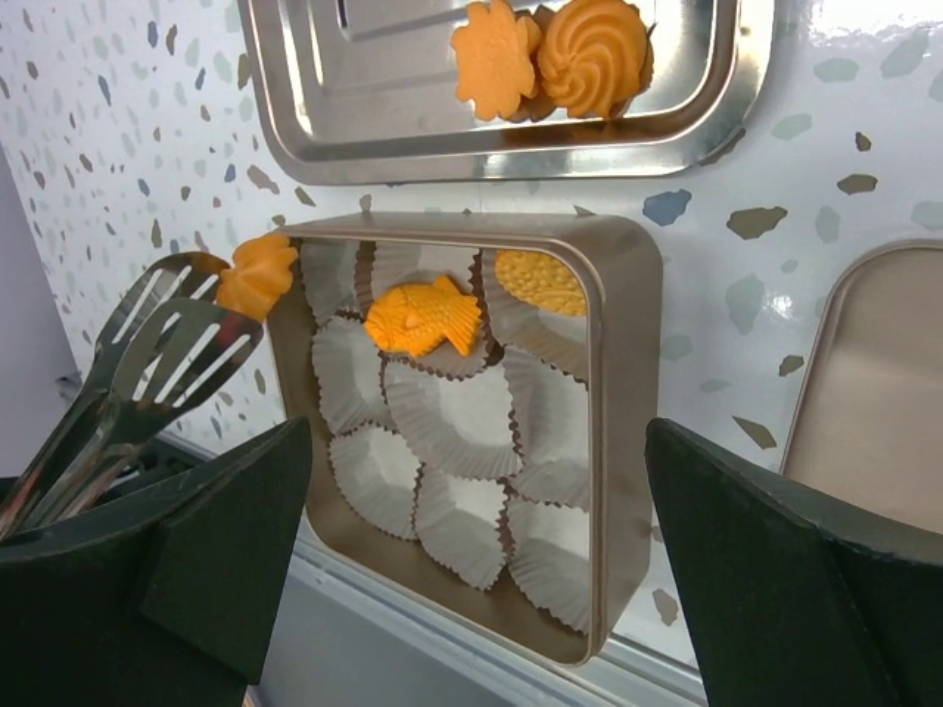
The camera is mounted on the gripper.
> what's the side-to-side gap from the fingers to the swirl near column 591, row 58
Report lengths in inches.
1.5 inches to the right
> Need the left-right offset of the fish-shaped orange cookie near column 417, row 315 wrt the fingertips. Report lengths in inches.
1.2 inches to the left
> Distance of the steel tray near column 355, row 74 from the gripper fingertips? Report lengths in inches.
~8.6 inches
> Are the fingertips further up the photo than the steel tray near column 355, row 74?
no
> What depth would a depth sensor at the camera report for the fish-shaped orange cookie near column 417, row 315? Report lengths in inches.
~10.8 inches
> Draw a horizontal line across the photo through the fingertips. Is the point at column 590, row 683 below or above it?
below
